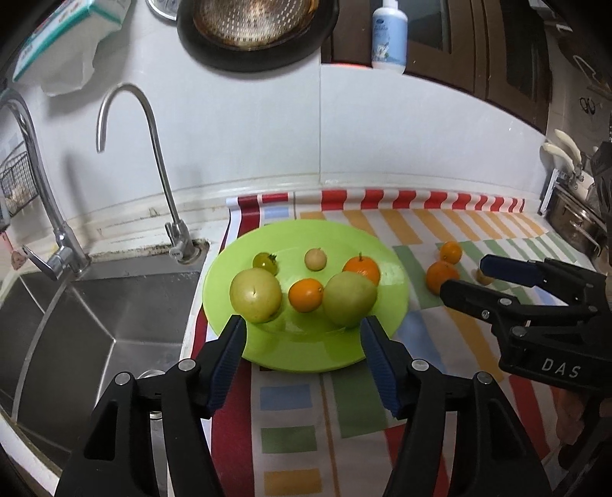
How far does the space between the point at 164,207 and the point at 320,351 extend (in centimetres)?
36.1

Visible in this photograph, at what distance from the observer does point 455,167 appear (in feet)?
1.243

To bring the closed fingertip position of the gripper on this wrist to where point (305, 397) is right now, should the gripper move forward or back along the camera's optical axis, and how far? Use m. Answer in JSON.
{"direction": "forward", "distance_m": 0.033}

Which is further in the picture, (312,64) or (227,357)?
(312,64)

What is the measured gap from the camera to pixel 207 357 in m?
0.082

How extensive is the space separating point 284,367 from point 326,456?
8.0 cm

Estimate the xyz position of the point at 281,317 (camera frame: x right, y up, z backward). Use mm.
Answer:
(-21, -56, -224)

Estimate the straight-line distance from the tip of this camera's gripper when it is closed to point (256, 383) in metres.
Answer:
0.090

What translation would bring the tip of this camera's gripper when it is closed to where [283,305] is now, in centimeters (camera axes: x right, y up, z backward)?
(-2.0, -1.2, -10.5)

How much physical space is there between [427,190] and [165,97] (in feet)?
1.581

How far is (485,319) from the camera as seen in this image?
0.312 ft

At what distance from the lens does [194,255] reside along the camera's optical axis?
332 millimetres

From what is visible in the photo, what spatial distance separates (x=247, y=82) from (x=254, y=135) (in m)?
0.089

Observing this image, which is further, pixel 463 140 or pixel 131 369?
pixel 131 369

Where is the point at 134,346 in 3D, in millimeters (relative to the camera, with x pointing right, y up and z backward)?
(-382, -197, -407)

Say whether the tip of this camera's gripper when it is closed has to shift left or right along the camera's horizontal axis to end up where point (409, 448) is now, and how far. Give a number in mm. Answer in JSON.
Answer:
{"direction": "right", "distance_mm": 28}

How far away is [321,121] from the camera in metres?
0.318

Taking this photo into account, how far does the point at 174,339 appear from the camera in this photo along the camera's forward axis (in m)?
0.404

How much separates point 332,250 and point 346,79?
264 millimetres

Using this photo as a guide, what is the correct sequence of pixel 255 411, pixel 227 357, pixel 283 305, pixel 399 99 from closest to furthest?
pixel 227 357 < pixel 255 411 < pixel 283 305 < pixel 399 99

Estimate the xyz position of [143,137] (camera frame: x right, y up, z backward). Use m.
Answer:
(-0.267, 0.204, -0.285)

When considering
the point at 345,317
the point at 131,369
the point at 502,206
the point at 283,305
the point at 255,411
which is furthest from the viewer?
the point at 502,206

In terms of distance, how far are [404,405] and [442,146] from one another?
0.455 metres

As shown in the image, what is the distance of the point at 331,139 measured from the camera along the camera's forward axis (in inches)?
13.35

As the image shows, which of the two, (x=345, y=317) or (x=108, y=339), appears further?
(x=108, y=339)

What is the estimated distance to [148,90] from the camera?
23.6 centimetres

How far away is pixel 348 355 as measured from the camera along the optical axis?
17.9cm
